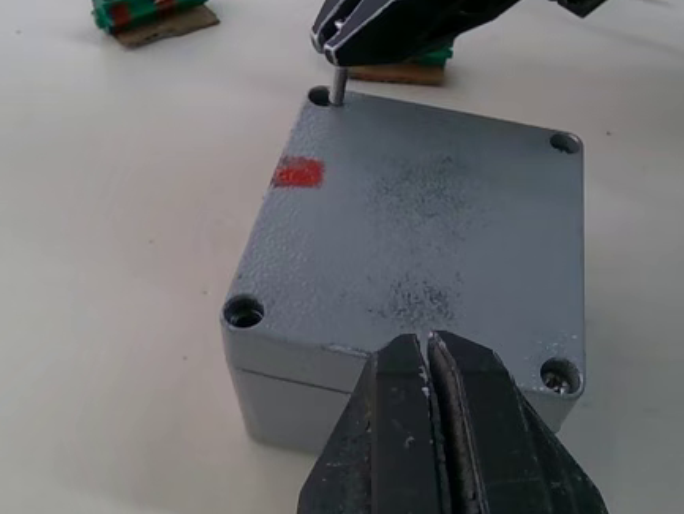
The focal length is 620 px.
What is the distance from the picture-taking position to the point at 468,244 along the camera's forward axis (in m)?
0.131

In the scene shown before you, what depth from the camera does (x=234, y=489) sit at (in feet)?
0.440

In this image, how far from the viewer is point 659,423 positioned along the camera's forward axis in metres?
0.150

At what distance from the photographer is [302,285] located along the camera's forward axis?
12.2cm

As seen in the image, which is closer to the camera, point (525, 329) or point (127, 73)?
point (525, 329)

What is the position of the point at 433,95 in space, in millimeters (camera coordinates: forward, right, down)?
(230, 34, -59)

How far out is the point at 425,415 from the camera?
0.068m

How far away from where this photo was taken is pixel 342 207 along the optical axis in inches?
5.32

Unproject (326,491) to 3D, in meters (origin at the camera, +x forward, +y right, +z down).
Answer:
(0.063, -0.002, 0.024)

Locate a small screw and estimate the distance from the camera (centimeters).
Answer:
(335,89), 14.8 centimeters

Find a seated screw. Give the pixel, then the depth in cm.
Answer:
(555, 377), 11.5 cm

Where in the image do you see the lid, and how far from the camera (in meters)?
[413, 234], 0.132 meters

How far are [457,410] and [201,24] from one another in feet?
0.698

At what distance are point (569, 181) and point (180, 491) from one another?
11.3cm

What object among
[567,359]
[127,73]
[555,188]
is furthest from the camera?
[127,73]

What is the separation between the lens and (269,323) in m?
0.115

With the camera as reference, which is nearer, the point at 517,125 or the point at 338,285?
the point at 338,285

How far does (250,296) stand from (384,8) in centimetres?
6.1

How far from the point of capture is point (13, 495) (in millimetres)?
131

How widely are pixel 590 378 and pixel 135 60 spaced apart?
18.5 centimetres
